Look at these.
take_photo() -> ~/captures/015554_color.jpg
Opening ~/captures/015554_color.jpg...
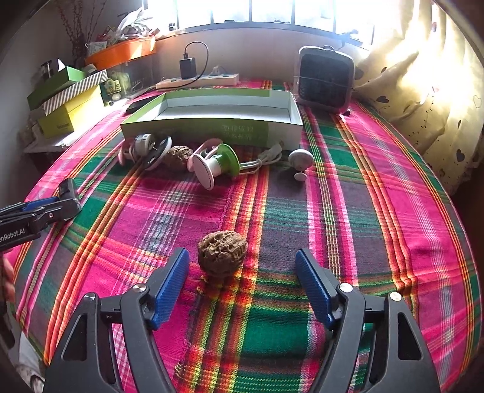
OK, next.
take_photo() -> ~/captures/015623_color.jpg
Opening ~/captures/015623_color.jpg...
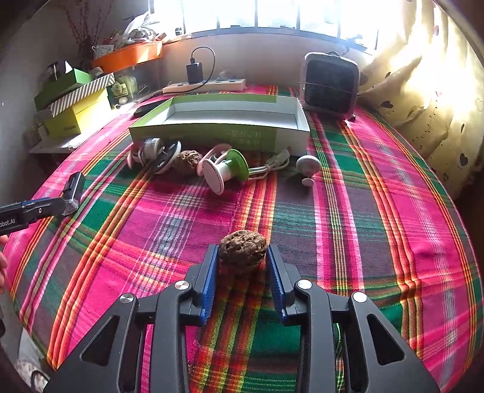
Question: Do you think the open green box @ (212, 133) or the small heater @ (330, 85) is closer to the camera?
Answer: open green box

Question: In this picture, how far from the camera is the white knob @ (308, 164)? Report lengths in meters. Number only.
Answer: 0.171

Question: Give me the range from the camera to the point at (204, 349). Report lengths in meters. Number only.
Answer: 0.082

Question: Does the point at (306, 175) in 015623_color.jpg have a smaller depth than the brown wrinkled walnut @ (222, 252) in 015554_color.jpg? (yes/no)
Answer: No

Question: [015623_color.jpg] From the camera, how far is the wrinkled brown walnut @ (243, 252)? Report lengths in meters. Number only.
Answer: 0.102

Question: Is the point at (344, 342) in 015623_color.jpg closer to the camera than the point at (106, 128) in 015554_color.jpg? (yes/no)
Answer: Yes

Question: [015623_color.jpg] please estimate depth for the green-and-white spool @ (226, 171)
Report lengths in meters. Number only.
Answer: 0.159

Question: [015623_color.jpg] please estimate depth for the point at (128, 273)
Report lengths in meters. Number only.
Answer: 0.115

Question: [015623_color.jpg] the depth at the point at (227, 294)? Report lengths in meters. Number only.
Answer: 0.109

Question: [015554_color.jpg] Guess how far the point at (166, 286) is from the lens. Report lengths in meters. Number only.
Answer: 0.077

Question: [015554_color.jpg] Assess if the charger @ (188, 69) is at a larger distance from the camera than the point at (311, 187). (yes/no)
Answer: Yes

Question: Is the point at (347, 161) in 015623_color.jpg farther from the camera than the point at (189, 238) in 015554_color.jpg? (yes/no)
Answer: Yes

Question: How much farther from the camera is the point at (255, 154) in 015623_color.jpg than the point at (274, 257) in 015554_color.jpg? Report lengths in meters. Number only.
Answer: 0.091

